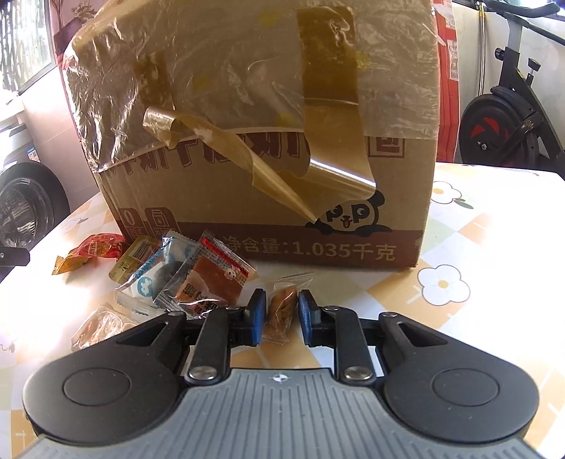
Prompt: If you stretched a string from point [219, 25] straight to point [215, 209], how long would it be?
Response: roughly 12.0 cm

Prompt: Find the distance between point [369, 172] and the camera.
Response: roughly 9.3 cm

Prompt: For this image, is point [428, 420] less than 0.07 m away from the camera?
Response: yes

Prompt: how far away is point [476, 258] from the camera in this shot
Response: roughly 15.9 cm

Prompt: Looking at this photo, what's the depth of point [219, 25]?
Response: roughly 10.2 cm

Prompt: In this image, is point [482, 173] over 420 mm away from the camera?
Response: no

